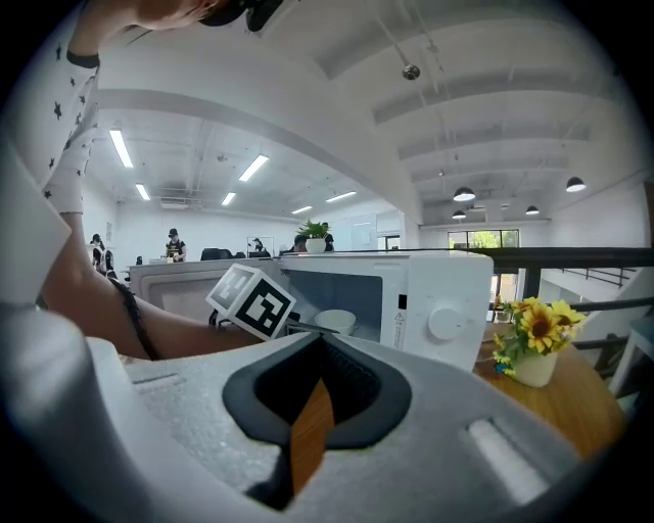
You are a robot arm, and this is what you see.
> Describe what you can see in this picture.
A person is reaching an arm towards an open white microwave in a large white room, with a pot of yellow flowers on a wooden surface to the right and a gripper in the foreground.
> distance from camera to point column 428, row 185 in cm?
422
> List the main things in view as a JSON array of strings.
["microwave", "white container", "cube with black and white markers", "potted yellow flowers", "green potted plant", "person", "ceiling lights", "black railing", "wooden surface", "gripper"]
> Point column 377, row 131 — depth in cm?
256
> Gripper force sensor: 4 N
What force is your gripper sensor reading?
My gripper force sensor is reading 4 N.
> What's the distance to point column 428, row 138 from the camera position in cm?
268
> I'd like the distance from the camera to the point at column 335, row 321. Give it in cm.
37
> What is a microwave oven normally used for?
It is normally used for heating or cooking food.
